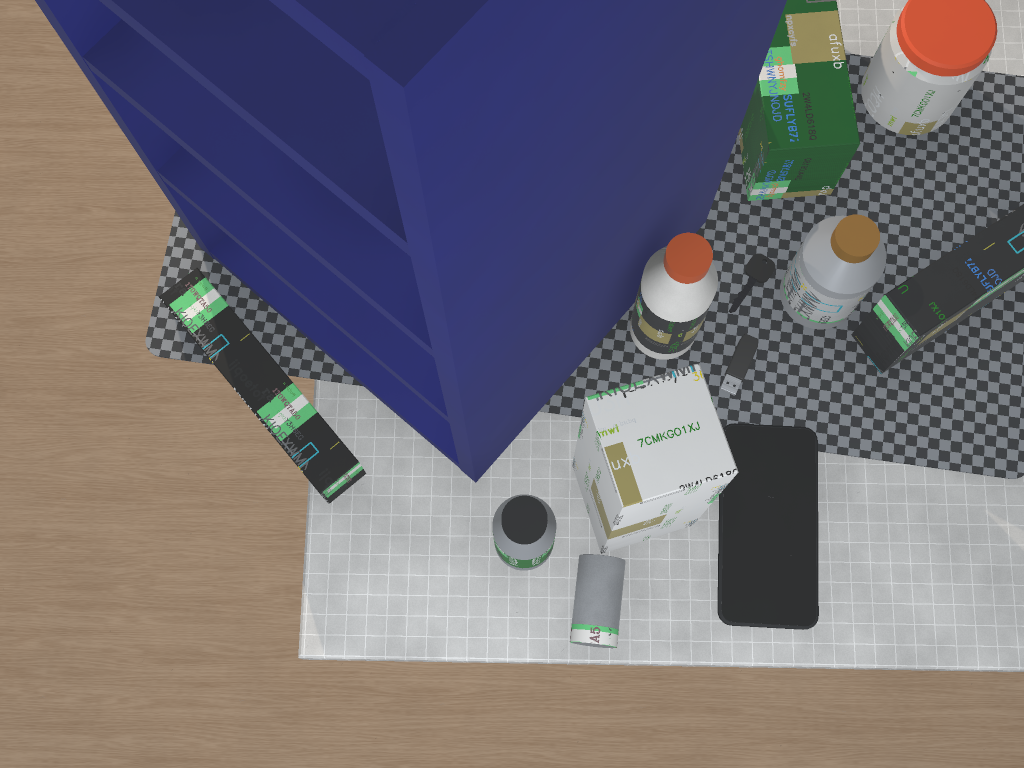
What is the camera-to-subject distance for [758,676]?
179.5 centimetres

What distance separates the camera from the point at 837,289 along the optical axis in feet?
2.894

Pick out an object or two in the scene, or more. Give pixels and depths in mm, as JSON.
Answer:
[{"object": "bottle", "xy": [524, 532], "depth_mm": 824}]

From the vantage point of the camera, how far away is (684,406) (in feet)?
2.435

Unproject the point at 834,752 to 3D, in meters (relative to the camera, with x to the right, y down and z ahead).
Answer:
(0.444, 0.508, 1.768)

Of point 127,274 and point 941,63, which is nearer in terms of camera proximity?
point 941,63

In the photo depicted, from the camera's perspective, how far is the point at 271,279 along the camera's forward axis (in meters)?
0.959

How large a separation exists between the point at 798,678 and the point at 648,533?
3.291 feet

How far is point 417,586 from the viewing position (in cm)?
91.7

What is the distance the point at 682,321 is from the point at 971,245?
0.675 ft

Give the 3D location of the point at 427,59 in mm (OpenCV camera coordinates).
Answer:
(-24, -91, 359)

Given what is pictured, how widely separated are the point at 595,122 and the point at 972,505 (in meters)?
0.529

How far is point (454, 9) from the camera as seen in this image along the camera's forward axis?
363 mm

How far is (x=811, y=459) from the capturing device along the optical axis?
928 mm

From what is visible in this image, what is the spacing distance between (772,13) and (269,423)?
1.446 feet

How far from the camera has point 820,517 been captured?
0.928 metres

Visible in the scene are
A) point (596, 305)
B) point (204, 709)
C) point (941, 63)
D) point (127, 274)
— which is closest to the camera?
point (596, 305)

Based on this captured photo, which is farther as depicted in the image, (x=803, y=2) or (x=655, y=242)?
(x=803, y=2)
